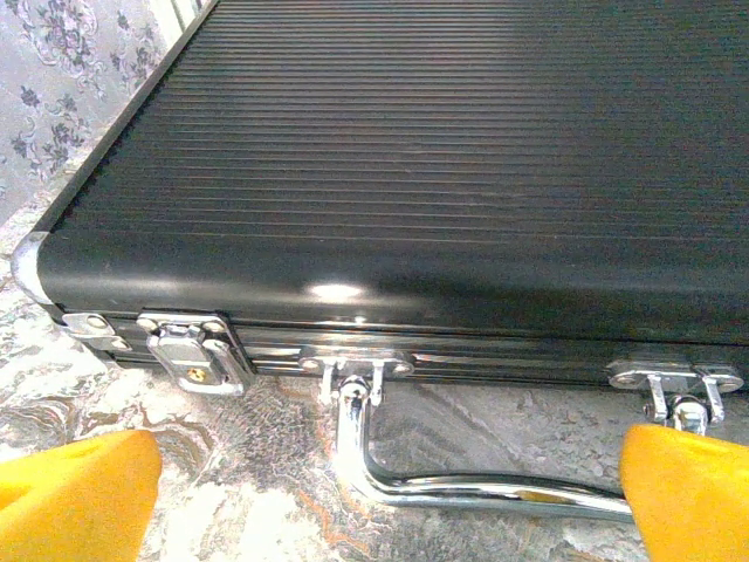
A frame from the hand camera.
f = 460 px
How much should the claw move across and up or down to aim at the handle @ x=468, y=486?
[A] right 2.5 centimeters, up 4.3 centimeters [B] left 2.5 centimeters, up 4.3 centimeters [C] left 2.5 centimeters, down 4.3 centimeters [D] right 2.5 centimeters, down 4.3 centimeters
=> D
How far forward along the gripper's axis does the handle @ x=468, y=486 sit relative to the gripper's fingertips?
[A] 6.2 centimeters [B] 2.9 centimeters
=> B
